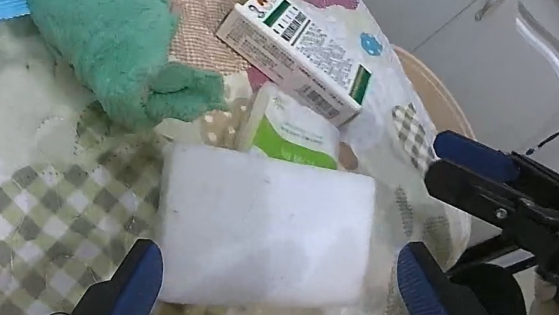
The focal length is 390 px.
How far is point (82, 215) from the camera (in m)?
0.144
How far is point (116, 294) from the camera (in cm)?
8.6
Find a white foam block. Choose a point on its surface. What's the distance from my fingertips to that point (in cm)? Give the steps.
Where the fingertips would meet: pixel (278, 254), depth ≈ 13.1 cm
White foam block: pixel (247, 228), depth ≈ 13.8 cm
Forward = object depth - fingertip depth = 13.8 - 13.1 = 0.7 cm
Right of the fingertips ≈ -1.1 cm
Down from the fingertips ≈ -0.8 cm
Total distance = √(forward² + right² + down²) = √(0.7² + (-1.1)² + (-0.8)²) = 1.5 cm
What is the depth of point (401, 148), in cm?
30.0
